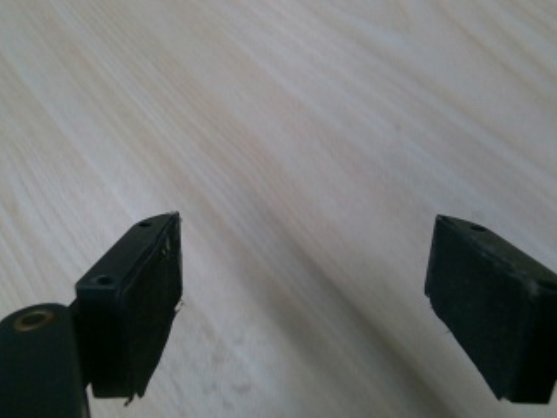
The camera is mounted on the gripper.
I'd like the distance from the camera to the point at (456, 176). Depth: 13.5 cm.
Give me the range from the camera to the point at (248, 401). Looks like 12.9 cm.
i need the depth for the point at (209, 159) 14.9 cm or so.
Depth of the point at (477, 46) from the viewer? Roughly 14.1 cm.
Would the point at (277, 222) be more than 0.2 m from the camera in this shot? nope
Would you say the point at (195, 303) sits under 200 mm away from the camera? yep
